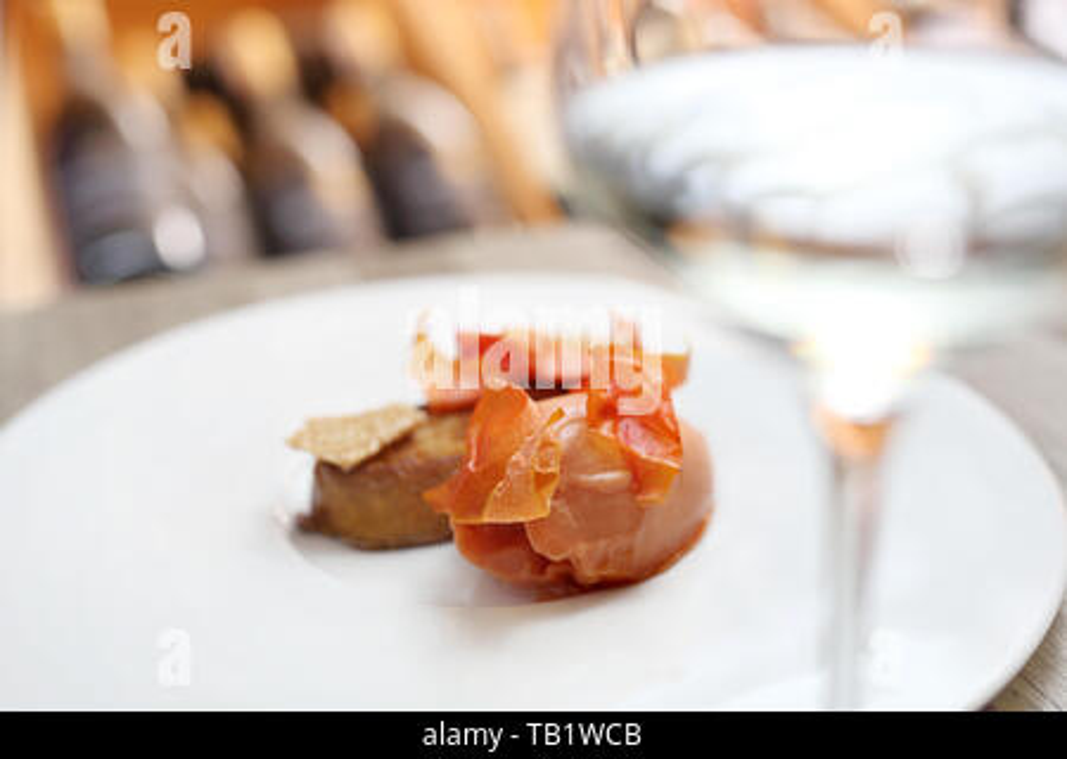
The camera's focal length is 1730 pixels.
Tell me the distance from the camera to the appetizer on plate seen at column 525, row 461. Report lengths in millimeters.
451
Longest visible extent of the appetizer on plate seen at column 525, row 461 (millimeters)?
110
